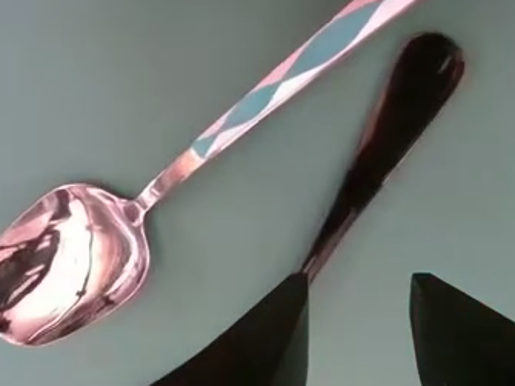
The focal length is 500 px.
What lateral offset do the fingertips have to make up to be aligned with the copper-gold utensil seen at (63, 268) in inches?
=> left by 3.3
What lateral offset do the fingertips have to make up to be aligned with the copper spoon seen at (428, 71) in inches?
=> right by 0.8
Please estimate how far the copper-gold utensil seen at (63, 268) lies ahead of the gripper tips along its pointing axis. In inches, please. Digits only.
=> 1.3
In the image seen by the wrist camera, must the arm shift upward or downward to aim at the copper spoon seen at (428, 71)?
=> up
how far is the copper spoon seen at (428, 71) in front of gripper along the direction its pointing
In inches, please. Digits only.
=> 1.6
